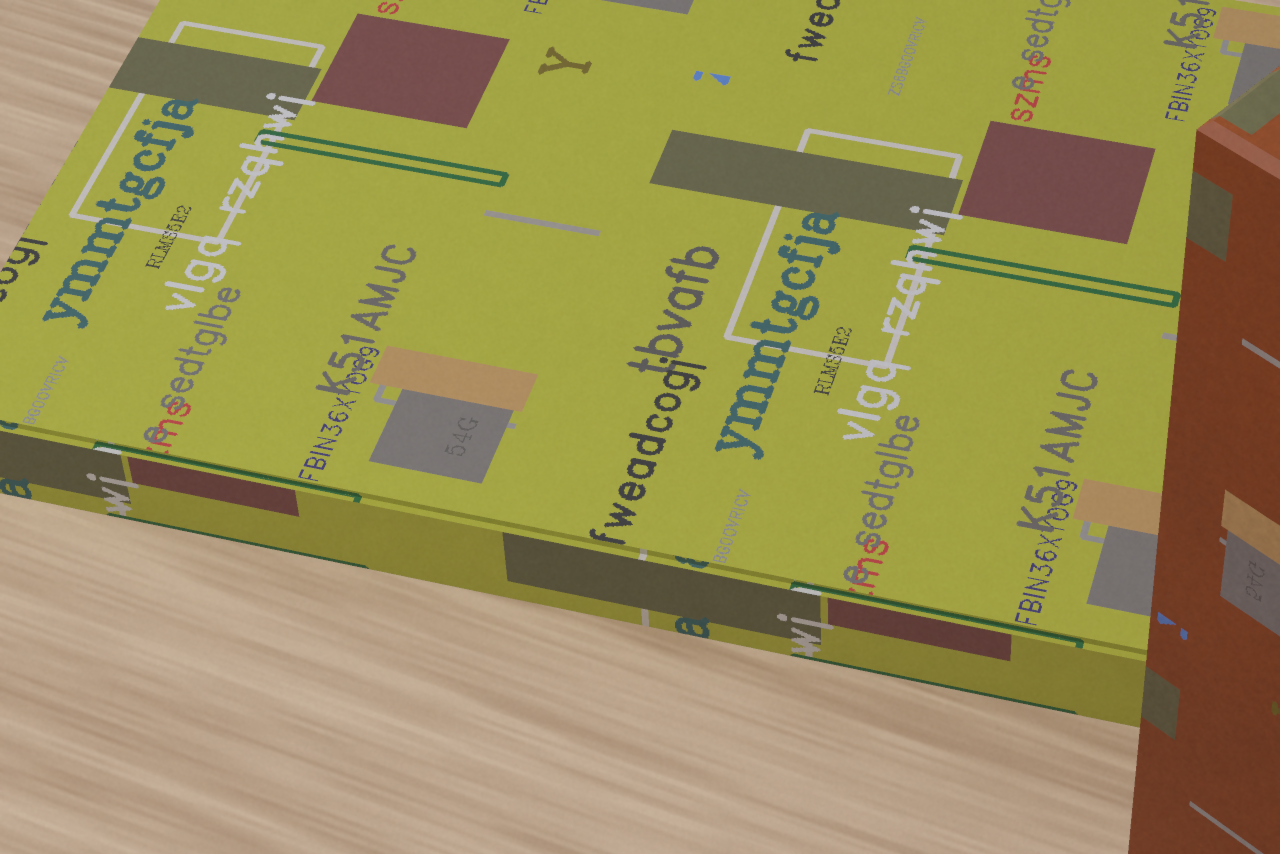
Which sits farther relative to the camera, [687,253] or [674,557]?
[687,253]

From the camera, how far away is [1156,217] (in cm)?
50.4

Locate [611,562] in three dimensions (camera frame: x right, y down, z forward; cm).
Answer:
(-0.4, 1.7, 46.9)

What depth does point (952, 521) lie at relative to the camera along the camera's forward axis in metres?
0.467

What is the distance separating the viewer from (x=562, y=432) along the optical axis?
48.1 centimetres

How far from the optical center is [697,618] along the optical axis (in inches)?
18.58

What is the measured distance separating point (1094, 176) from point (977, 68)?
2.8 centimetres

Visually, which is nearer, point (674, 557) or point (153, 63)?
point (674, 557)

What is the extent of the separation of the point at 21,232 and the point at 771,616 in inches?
5.33

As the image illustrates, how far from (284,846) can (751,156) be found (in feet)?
0.408

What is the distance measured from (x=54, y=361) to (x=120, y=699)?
0.166 feet

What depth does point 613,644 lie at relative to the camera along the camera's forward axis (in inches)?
18.68

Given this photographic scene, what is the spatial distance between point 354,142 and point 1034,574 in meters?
0.124

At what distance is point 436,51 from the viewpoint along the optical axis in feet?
1.750

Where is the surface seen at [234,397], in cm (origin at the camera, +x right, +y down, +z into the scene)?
(-5.4, -0.4, 48.8)

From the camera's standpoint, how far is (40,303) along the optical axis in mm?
501

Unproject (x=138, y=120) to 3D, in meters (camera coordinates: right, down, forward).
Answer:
(-0.072, -0.044, 0.526)

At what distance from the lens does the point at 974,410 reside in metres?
0.480

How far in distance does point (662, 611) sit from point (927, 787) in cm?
4.2

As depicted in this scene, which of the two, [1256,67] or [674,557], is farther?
[1256,67]

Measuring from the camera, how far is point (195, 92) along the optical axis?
529 mm
